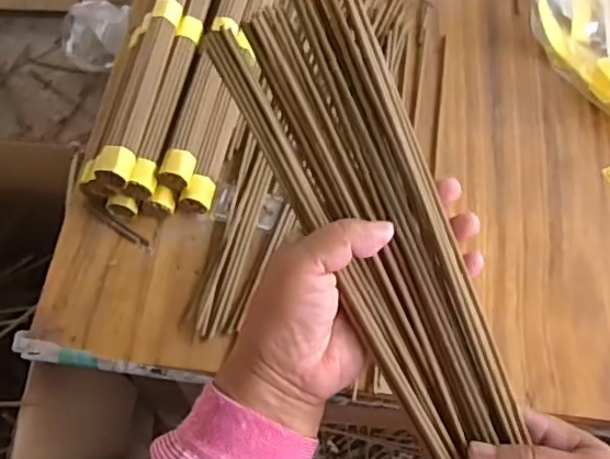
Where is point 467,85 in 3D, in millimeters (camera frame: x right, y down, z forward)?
(137, -120, 544)

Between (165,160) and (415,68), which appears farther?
(415,68)

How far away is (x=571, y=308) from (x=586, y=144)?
14.4cm

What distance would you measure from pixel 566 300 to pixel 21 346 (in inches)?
15.11

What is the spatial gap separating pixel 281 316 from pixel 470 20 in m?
0.387

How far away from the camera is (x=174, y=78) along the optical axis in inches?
19.66

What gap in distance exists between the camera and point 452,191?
0.335 meters

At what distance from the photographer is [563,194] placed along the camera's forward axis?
49.5cm

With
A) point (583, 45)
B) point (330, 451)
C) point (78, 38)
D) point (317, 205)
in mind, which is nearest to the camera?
point (317, 205)

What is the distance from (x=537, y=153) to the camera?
20.15 inches

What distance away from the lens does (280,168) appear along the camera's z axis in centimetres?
33.4

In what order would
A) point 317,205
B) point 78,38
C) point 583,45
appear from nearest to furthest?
point 317,205
point 583,45
point 78,38

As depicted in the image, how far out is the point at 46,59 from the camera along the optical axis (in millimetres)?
1102

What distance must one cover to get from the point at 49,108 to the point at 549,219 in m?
0.856

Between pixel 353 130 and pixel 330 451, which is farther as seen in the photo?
pixel 330 451

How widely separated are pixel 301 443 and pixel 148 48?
0.327m

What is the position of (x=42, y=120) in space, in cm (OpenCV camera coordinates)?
(-42.5, -17.5, 105.8)

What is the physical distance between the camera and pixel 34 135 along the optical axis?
3.437 feet

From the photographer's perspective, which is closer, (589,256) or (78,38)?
(589,256)

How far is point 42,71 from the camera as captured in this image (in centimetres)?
109.0

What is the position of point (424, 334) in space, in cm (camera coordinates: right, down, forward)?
(6.1, 5.4, 32.3)

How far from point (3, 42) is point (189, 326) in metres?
0.892

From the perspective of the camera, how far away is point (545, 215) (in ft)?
1.600
